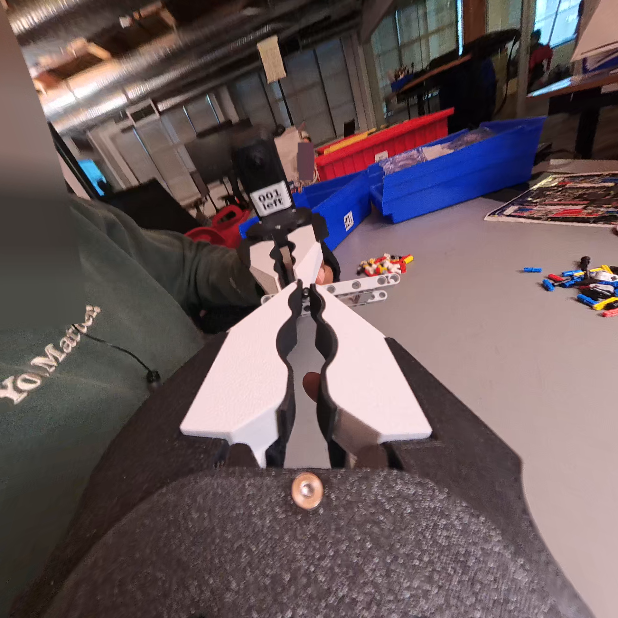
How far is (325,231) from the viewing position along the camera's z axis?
239 millimetres

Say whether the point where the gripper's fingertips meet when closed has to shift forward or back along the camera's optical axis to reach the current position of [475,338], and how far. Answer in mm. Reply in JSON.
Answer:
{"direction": "forward", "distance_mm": 98}

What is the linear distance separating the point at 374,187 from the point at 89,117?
6681 mm

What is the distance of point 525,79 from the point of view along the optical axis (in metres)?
4.170

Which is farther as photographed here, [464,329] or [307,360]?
[307,360]

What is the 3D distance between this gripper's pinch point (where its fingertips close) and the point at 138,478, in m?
0.116

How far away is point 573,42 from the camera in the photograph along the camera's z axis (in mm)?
4092

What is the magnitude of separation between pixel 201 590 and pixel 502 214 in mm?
548

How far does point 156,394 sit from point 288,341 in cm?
4.7

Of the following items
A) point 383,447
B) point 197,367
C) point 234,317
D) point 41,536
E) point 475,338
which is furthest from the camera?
point 234,317

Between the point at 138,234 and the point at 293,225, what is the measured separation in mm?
278

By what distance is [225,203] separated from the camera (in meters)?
4.707

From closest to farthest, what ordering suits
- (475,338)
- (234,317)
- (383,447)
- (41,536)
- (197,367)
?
(383,447), (197,367), (41,536), (475,338), (234,317)

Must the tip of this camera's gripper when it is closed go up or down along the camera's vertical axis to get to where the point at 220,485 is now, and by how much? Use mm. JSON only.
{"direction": "down", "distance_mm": 49}

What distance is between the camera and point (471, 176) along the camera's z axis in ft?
1.632

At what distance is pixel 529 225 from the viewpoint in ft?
1.248

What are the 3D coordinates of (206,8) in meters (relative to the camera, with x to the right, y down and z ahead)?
(-1.637, -4.817, 4.152)

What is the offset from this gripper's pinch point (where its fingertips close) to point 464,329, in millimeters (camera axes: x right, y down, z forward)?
(158, 35, 112)

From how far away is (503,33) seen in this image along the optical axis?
234.8cm

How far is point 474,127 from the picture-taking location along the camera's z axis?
10.024 ft

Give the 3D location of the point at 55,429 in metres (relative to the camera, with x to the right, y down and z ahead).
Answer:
(-0.179, 0.085, 0.184)

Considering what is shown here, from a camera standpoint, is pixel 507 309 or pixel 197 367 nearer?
pixel 197 367

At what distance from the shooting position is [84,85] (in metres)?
4.250

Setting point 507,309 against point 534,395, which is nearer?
point 534,395

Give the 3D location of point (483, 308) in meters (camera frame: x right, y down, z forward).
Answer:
(0.188, -0.001, 0.279)

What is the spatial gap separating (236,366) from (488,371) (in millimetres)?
226

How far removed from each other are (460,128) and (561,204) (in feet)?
12.254
